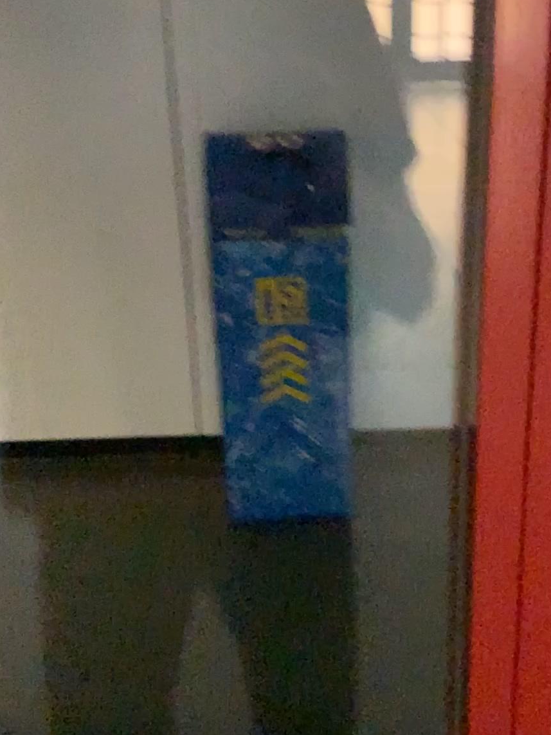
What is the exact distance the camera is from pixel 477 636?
0.44 m

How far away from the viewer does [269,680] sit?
233 cm

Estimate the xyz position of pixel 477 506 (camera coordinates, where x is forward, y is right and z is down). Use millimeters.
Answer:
(428, 85, 58)

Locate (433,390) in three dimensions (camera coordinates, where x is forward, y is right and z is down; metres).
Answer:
(3.27, 0.51, 0.07)

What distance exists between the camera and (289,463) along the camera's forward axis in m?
1.13

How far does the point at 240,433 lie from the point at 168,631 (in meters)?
1.54

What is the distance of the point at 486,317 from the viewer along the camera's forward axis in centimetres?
40

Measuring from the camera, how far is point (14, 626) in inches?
101

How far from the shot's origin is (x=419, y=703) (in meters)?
2.25

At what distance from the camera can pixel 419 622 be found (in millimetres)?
2521

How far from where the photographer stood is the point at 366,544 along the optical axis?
2.84m

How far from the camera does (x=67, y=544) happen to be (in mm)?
2894

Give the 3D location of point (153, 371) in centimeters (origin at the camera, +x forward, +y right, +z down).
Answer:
(106, -12, 0)
